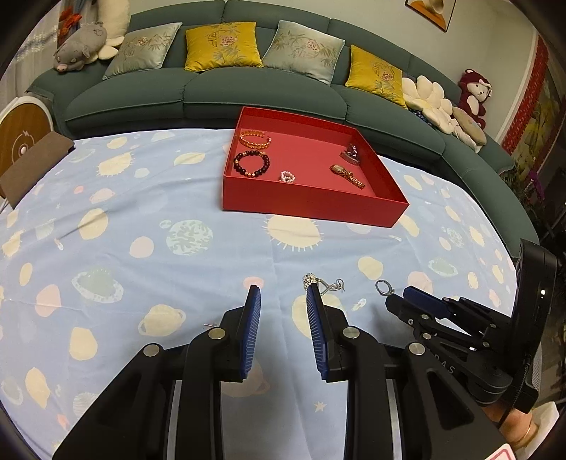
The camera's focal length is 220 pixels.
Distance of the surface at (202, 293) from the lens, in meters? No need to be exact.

0.18 meters

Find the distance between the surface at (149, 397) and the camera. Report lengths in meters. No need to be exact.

0.04 meters

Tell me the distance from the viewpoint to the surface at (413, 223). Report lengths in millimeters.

320 millimeters

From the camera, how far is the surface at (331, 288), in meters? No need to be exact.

0.22 meters

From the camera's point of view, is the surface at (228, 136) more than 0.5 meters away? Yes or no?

No

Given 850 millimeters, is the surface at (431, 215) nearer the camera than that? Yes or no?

Yes

